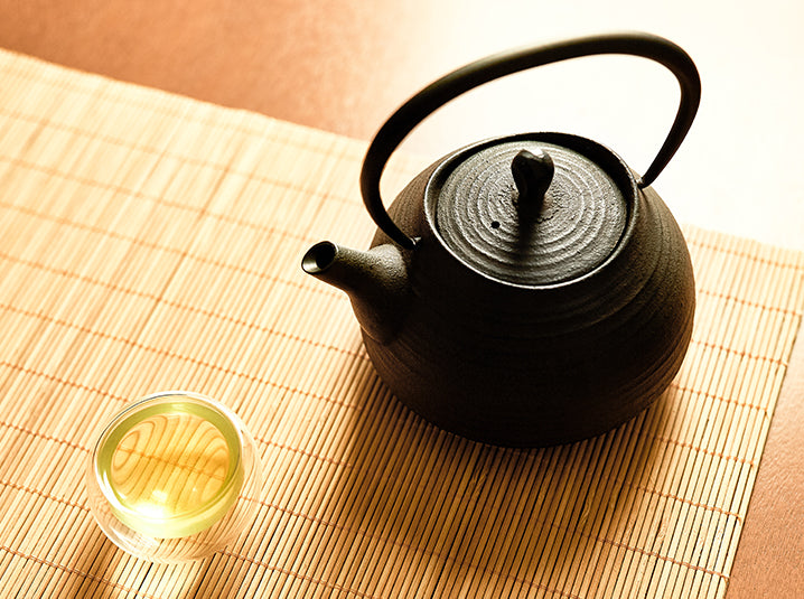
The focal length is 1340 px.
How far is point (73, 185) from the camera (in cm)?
75.6
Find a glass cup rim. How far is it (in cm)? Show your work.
Location: (211, 504)
Opposite edges: (103, 428), (236, 495)
Size in pixels = √((236 − 103)² + (495 − 428)²) = 149 px
True size ≈ 6.6 cm
Distance from the camera = focal length × true size / size in pixels = 1340 × 6.6 / 149 = 59.4 cm
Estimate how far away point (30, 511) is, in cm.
64.3
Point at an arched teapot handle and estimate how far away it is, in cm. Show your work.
Location: (512, 66)
Opposite edges: (367, 150), (690, 59)
Size in pixels = √((690 − 367)² + (150 − 59)²) = 336 px
True size ≈ 13.3 cm
Distance from the camera = focal length × true size / size in pixels = 1340 × 13.3 / 336 = 53.0 cm
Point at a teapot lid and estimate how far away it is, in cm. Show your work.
Location: (531, 207)
Opposite edges: (428, 209), (634, 205)
Size in pixels = √((634 − 428)² + (209 − 205)²) = 206 px
True size ≈ 8.9 cm
Distance from the camera = focal length × true size / size in pixels = 1340 × 8.9 / 206 = 57.9 cm
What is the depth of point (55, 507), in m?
0.643
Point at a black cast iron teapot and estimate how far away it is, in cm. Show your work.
Location: (524, 269)
Opposite edges: (454, 430), (625, 34)
Size in pixels = √((625 − 454)² + (430 − 34)²) = 431 px
True size ≈ 18.7 cm
Distance from the camera = focal length × true size / size in pixels = 1340 × 18.7 / 431 = 58.1 cm
